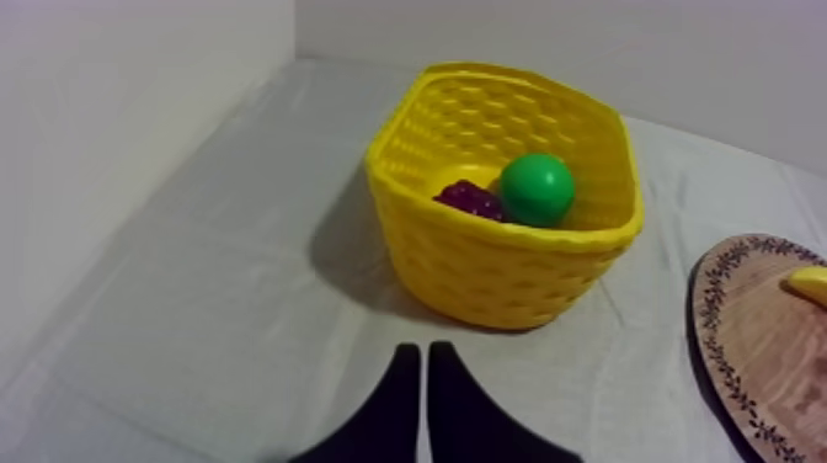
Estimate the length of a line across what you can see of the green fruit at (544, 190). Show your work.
Real size ≈ 6.9 cm
Opposite edges: (500, 190), (574, 190)
Apparent size = 574 - 500 = 74 px
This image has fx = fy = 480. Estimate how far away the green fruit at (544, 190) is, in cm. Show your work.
Depth = focal length * real size / apparent size = 480 * 6.9 / 74 = 44.8 cm
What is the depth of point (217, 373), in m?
0.314
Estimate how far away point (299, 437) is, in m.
0.281
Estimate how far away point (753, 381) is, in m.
0.306
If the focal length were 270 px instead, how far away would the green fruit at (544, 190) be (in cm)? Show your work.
Depth = focal length * real size / apparent size = 270 * 6.9 / 74 = 25.2 cm
